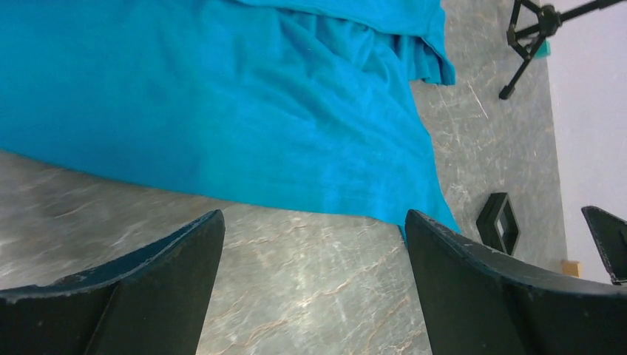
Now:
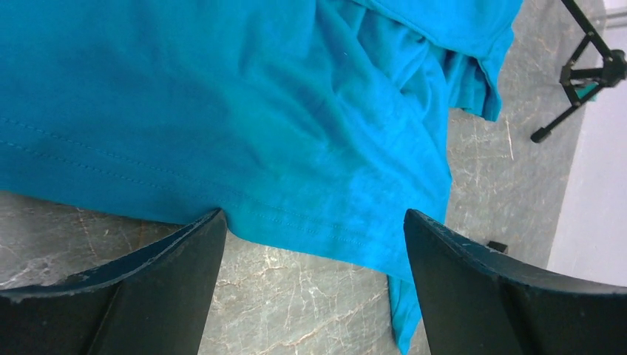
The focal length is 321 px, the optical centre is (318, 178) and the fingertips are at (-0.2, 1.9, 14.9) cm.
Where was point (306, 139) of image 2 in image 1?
[296, 120]
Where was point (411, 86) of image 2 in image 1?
[370, 66]
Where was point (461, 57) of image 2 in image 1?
[406, 38]
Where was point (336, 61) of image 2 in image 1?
[305, 57]
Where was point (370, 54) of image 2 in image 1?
[328, 46]
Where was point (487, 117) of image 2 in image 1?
[447, 83]
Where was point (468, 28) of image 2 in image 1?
[403, 14]
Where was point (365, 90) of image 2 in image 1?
[331, 71]
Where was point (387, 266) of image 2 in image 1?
[396, 217]
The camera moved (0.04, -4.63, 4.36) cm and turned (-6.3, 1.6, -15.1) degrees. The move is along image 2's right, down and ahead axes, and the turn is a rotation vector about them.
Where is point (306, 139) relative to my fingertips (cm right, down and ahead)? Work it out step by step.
Match in image 1: (296, 120)
Lens distortion: small
With the camera's turn undone = (296, 120) rotated by (6.3, -1.6, 15.1) degrees = (307, 78)
Disparity in y = 78 - 139 = -61 px
Pixels from centre = 78 - 178 = -100 px
Depth = (focal length · move down - pixels from centre · move ahead) / disparity = (321 · (-4.63) - (-100) · 4.36) / (-61) = (-1486.23 - (-436)) / (-61) = -1050.23 / (-61) = 17.2 cm
Right of the camera = (x - centre x) · depth / focal length = (306 - 318) · 17.2 / 321 = -0.6 cm
Down from the camera = (y - centre y) · depth / focal length = (139 - 178) · 17.2 / 321 = -2.1 cm
From the fingertips = (right, down, depth) - fingertips = (-0.6, -2.1, 17.2) - (-0.2, 1.9, 14.9) = (-0.4, -4.0, 2.3) cm
Would the fingertips close on that exact spot? no
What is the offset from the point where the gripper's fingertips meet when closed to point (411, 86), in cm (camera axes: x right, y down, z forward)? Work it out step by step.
Match in image 1: (370, 66)
Lens distortion: small
With the camera's turn undone = (370, 66) rotated by (6.3, -1.6, 15.1) degrees = (396, 43)
Disparity in y = 43 - 86 = -43 px
Pixels from centre = 43 - 178 = -135 px
Depth = (focal length · move down - pixels from centre · move ahead) / disparity = (321 · (-4.63) - (-135) · 4.36) / (-43) = (-1486.23 - (-588.6)) / (-43) = -897.63 / (-43) = 20.9 cm
Right of the camera = (x - centre x) · depth / focal length = (411 - 318) · 20.9 / 321 = 6.1 cm
Down from the camera = (y - centre y) · depth / focal length = (86 - 178) · 20.9 / 321 = -6.0 cm
From the fingertips = (right, down, depth) - fingertips = (6.1, -6.0, 20.9) - (-0.2, 1.9, 14.9) = (6.3, -7.9, 6.0) cm
Would the fingertips close on that exact spot? no
